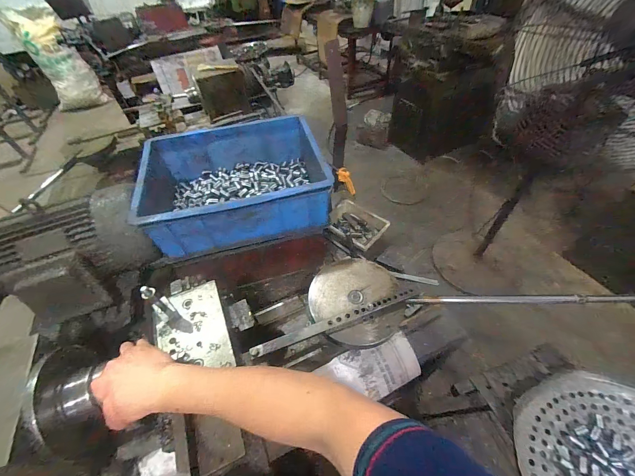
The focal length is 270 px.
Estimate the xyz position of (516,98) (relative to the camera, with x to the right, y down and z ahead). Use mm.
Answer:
(1115, -780, 1530)

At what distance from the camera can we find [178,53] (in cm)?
227.5

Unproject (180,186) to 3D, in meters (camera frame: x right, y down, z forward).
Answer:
(-0.379, -0.142, 0.756)

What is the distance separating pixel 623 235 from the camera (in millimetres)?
1232

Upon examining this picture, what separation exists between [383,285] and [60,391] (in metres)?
0.540

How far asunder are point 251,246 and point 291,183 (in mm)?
203

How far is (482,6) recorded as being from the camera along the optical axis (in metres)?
1.574

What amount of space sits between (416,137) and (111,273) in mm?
2041

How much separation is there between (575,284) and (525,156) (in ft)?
2.463

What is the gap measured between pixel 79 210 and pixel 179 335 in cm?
37.3

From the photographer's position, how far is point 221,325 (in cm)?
48.2

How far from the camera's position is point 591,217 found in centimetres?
137.6

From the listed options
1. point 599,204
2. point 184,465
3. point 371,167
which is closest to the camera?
point 184,465

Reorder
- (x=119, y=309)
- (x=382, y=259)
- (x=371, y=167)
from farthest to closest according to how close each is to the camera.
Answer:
(x=371, y=167)
(x=382, y=259)
(x=119, y=309)

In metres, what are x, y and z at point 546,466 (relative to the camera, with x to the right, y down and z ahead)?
(0.413, 0.413, 0.494)

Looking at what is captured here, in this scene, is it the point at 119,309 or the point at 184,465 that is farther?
the point at 119,309

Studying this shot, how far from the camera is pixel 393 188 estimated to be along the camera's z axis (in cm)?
217.6

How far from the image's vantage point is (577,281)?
1.482 meters

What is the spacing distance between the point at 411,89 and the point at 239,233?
6.530 ft

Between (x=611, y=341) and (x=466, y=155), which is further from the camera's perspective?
(x=466, y=155)

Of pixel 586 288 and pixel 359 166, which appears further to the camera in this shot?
pixel 359 166

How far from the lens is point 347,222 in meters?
0.863

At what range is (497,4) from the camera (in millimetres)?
1492
